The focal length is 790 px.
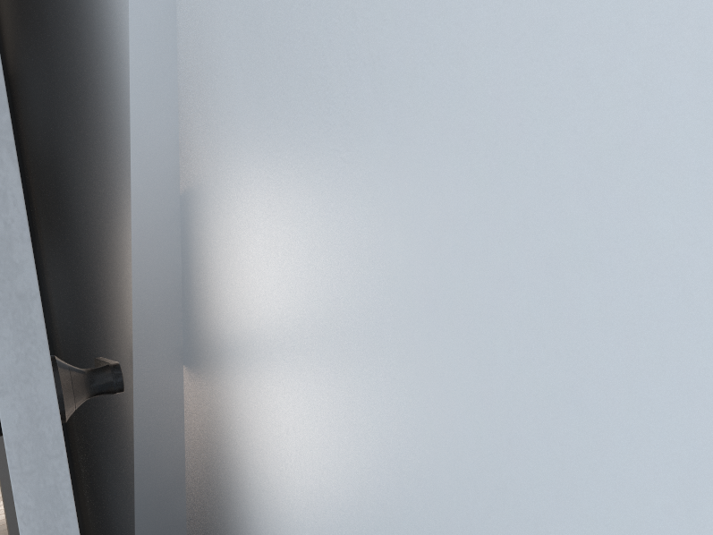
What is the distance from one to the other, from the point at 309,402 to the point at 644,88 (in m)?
0.36

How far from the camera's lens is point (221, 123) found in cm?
63

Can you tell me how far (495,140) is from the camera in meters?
0.29

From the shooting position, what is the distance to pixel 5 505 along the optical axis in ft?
11.4

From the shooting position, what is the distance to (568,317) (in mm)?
259

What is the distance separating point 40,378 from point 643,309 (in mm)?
542

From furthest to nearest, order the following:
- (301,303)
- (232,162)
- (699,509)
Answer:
(232,162), (301,303), (699,509)

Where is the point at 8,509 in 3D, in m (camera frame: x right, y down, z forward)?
(-1.43, 1.00, 3.47)

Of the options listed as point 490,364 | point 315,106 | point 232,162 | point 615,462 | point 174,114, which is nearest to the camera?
point 615,462

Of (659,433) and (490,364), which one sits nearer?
(659,433)

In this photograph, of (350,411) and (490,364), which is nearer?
(490,364)

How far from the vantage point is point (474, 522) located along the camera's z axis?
0.34m

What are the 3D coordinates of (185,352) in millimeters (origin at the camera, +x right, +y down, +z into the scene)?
(-185, 94, 897)

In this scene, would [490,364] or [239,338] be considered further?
[239,338]

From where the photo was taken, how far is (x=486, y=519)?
12.9 inches

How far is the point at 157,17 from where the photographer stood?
71 cm

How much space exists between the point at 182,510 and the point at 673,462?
0.92 metres

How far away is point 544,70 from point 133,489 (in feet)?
2.85

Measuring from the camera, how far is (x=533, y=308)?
0.91ft

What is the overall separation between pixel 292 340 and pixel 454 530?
0.71ft

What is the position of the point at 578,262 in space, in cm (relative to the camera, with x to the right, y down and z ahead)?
(7, 0, 25)

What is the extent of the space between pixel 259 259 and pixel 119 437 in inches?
21.1

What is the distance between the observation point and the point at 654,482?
23cm
